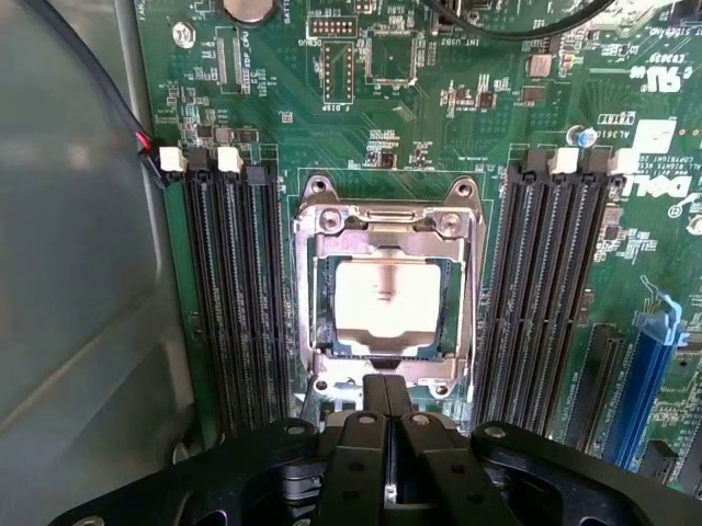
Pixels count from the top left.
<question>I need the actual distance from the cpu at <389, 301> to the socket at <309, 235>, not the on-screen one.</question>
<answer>The direct distance between the cpu at <389, 301> and the socket at <309, 235> works out to 0.042 m.</answer>
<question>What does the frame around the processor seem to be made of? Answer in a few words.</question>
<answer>Shiny silver metal</answer>
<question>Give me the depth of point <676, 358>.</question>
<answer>The z-distance from the camera to point <676, 358> is 0.191 m.</answer>
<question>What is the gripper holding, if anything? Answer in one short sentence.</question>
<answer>The gripper doesn't appear to be holding anything.</answer>
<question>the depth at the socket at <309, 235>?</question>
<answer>The socket at <309, 235> sits 0.173 m from the camera.</answer>
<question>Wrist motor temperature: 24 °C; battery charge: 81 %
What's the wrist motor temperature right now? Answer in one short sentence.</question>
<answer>The wrist motor temperature is 24 °C.</answer>
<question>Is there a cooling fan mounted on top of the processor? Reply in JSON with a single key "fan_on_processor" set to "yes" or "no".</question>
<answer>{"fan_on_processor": "no"}</answer>
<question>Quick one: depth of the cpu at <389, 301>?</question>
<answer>The z-distance from the camera to the cpu at <389, 301> is 0.177 m.</answer>
